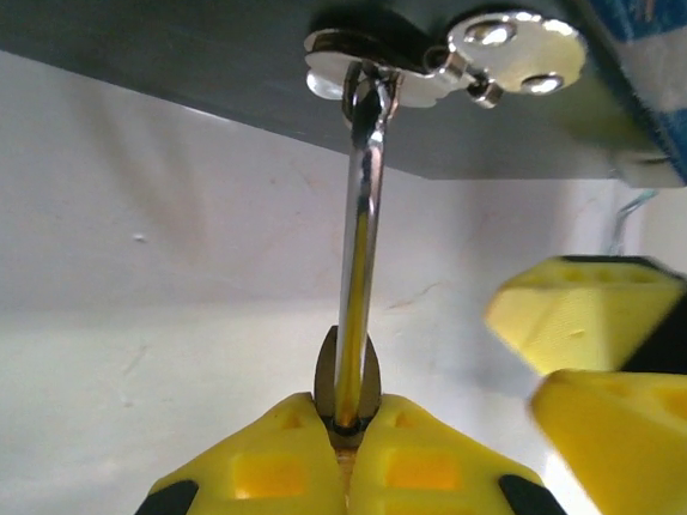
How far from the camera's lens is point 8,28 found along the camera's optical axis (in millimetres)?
70

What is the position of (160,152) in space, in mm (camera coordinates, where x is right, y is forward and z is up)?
(-40, 103, 23)

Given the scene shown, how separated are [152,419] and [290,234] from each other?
0.194ft

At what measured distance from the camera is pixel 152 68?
0.081 metres

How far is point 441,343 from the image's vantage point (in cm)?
20.8

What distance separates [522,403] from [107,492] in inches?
10.16

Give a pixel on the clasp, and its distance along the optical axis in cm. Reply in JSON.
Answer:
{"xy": [435, 61], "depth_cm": 6.1}

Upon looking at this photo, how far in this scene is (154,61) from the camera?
78 millimetres

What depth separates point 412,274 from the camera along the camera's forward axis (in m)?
0.185

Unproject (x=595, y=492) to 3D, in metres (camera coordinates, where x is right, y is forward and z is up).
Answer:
(0.059, 0.109, -0.055)

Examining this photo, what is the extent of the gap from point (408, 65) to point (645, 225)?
2.100ft

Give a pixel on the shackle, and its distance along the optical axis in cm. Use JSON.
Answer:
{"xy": [360, 205], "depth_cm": 7.0}

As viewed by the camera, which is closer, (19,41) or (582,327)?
(19,41)

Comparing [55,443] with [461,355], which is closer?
[55,443]

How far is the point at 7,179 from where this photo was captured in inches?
3.25

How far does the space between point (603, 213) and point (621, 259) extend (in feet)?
0.845

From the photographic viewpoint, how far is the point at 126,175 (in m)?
0.098

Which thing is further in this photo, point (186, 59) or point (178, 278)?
point (178, 278)

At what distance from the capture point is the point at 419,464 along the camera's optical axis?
0.072 metres
